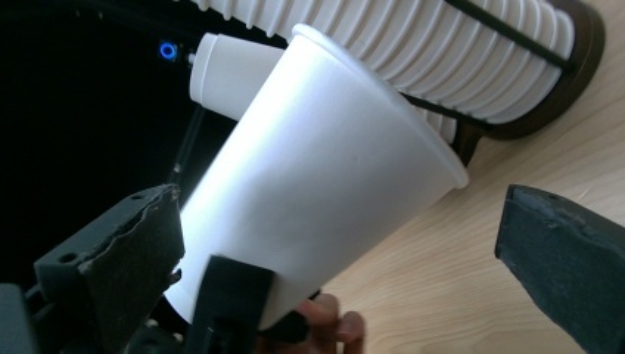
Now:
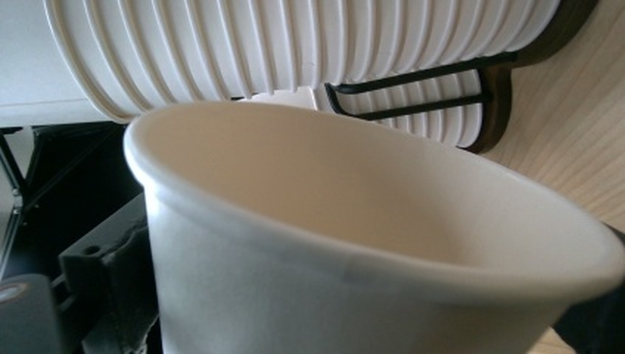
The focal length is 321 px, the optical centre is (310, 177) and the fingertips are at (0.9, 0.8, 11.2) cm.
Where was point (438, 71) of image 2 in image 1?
[435, 108]
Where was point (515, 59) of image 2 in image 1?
[488, 130]
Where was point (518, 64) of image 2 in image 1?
[488, 134]
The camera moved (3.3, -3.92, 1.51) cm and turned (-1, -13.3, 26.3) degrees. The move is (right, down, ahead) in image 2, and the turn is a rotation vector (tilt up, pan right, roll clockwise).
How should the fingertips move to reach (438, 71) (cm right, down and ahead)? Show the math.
In image 1: (435, 108)
Lens distortion: small
Without the rotation = (435, 108) rotated by (1, 13.3, -26.3) degrees = (476, 22)
Shift in y = 22 - 71 = -49 px
Pixels from centre = 22 - 177 = -155 px
Depth = (focal length · move down - pixels from centre · move ahead) / shift = (321 · (-3.92) - (-155) · 1.51) / (-49) = (-1258.32 - (-234.05)) / (-49) = -1024.27 / (-49) = 20.9 cm
Right of the camera = (x - centre x) · depth / focal length = (438 - 310) · 20.9 / 321 = 8.3 cm
Down from the camera = (y - centre y) · depth / focal length = (71 - 177) · 20.9 / 321 = -6.9 cm
Offset = (right, down, depth) - fingertips = (8.3, -6.9, 20.9) - (0.9, 0.8, 11.2) = (7.4, -7.7, 9.7) cm
Between the fingers? no
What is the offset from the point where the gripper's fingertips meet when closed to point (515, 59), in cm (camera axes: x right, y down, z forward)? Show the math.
In image 1: (488, 130)
Lens distortion: small
Without the rotation = (488, 130) rotated by (1, 13.3, -26.3) degrees = (549, 11)
Shift in y = 11 - 59 = -48 px
Pixels from centre = 11 - 177 = -166 px
Depth = (focal length · move down - pixels from centre · move ahead) / shift = (321 · (-3.92) - (-166) · 1.51) / (-48) = (-1258.32 - (-250.66)) / (-48) = -1007.66 / (-48) = 21.0 cm
Right of the camera = (x - centre x) · depth / focal length = (515 - 310) · 21.0 / 321 = 13.4 cm
Down from the camera = (y - centre y) · depth / focal length = (59 - 177) · 21.0 / 321 = -7.7 cm
Offset = (right, down, depth) - fingertips = (13.4, -7.7, 21.0) - (0.9, 0.8, 11.2) = (12.5, -8.5, 9.8) cm
Between the fingers? no
